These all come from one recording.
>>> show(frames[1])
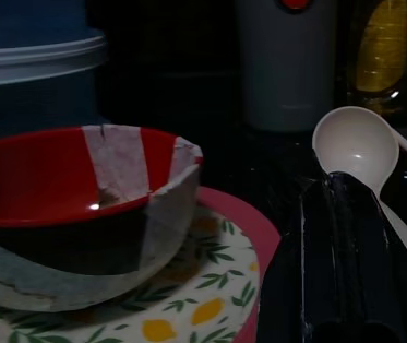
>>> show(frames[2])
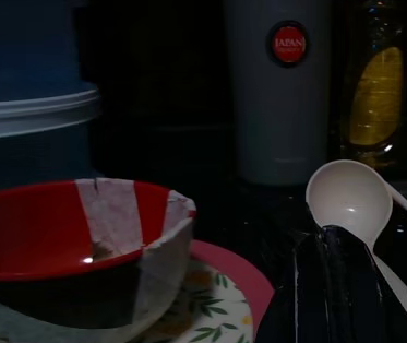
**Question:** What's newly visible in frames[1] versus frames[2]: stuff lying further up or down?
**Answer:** down

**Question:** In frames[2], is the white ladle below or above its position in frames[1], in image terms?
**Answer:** below

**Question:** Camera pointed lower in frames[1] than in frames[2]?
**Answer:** yes

